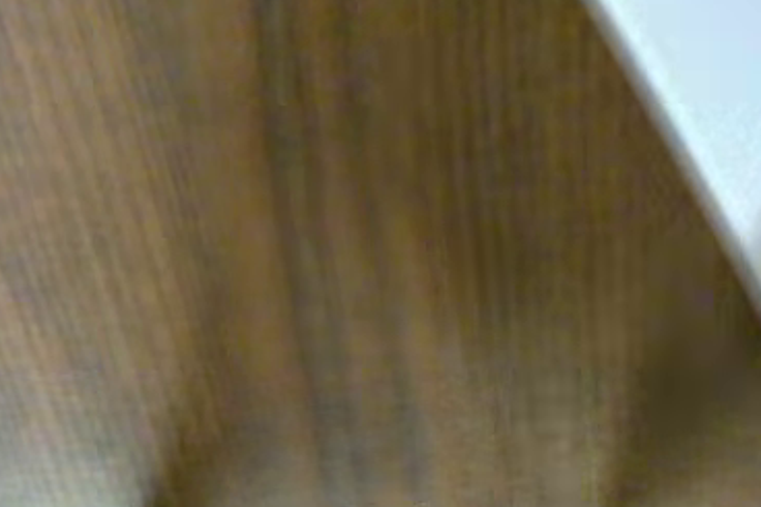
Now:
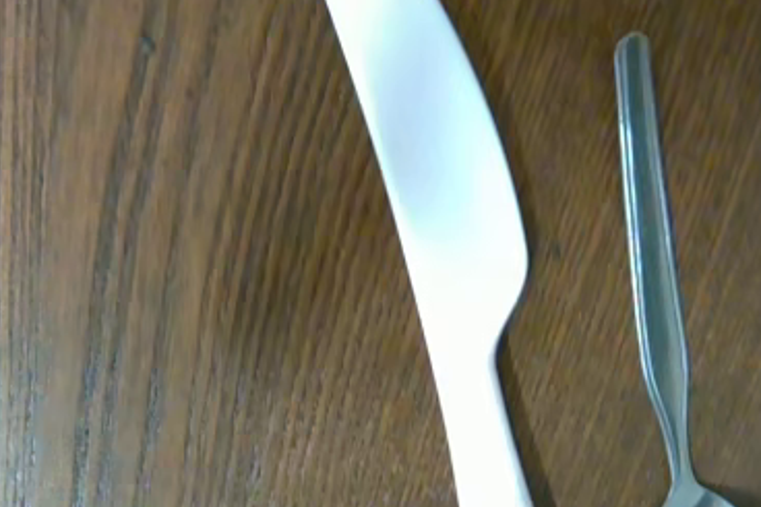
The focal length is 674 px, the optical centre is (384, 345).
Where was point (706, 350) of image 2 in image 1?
out of view
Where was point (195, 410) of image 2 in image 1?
[465, 441]
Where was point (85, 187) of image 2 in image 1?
[248, 202]
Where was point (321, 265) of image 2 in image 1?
[569, 193]
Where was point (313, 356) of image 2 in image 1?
[593, 319]
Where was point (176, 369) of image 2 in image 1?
[427, 396]
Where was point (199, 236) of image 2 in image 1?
[404, 213]
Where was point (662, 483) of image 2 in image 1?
out of view
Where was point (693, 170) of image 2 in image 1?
out of view
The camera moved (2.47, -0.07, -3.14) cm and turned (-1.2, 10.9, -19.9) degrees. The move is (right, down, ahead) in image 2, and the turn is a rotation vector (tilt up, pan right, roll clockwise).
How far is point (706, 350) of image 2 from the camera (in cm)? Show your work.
Match in image 1: out of view, so can't triangulate
Estimated depth ≈ 14.5 cm
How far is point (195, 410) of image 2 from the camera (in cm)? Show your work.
Match in image 1: (465, 441)
Lens distortion: small
Without the rotation = (465, 441) rotated by (1.2, -10.9, 19.9) degrees = (304, 427)
Disparity in x = 304 - 195 = 109 px
Pixels from centre = 304 - 384 = -80 px
Depth = (focal length · move right - pixels from centre · move ahead) / disparity = (674 · 2.47 - (-80) · (-3.14)) / 109 = (1664.78 - 251.2) / 109 = 1413.58 / 109 = 13.0 cm
